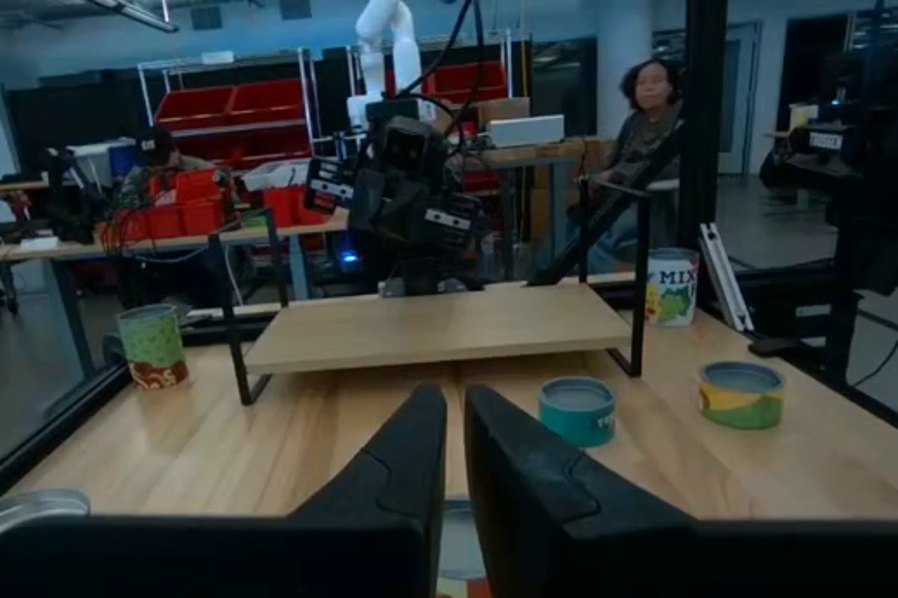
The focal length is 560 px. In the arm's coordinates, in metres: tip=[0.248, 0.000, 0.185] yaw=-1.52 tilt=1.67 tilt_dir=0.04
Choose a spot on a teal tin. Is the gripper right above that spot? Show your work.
Teal tin: at (576, 397)
Going straight down, the gripper lands: below the image
Gap right in the image ≈ 0.118 m
Gap up in the image ≈ 0.345 m
Image right, in the arm's axes = (cos(yaw), sin(yaw)) = (cos(-1.52), sin(-1.52)) = (0.051, -0.999)
Image up, in the arm's axes = (-sin(yaw), cos(yaw)) = (0.999, 0.051)
Move = gap right × image right + gap up × image up = 0.118 × (0.051, -0.999) + 0.345 × (0.999, 0.051) = (0.351, -0.100) m
Goal = tip + move = (0.248, 0.000) + (0.351, -0.100) = (0.599, -0.100) m
Length of the move = √(0.351² + (-0.100)²) = 0.365 m
Lined up (within 0.02 m)? 0.365 ≥ 0.02, so no
